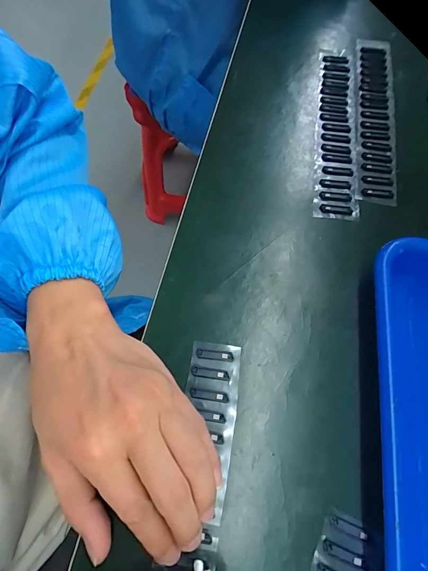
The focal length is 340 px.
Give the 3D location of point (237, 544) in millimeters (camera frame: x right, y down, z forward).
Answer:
(14, 156, 204)

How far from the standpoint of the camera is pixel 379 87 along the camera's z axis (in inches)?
13.83

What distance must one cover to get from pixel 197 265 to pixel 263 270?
0.053m

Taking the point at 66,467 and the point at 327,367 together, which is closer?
the point at 66,467

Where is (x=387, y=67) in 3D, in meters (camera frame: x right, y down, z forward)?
(0.186, -0.233, 0.362)

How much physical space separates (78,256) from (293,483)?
210mm

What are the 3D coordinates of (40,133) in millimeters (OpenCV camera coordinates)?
(-140, -123, 272)

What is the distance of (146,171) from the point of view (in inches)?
40.72

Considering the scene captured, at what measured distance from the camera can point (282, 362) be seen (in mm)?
244

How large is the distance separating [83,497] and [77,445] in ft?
0.161

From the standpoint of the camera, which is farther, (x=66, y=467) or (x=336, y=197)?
(x=336, y=197)

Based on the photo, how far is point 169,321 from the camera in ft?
0.839

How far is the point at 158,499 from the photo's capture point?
173mm

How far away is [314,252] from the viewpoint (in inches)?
11.05

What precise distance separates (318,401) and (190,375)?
9.1 cm

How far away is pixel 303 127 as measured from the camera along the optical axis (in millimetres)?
331

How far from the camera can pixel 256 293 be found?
0.864 feet

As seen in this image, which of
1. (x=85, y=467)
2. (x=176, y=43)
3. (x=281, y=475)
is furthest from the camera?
(x=176, y=43)

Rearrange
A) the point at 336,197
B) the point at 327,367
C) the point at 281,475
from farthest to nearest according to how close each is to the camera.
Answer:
the point at 336,197 → the point at 327,367 → the point at 281,475

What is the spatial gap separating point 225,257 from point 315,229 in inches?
3.28

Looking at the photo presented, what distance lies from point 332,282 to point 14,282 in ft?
0.771

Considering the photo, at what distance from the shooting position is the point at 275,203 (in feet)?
0.979
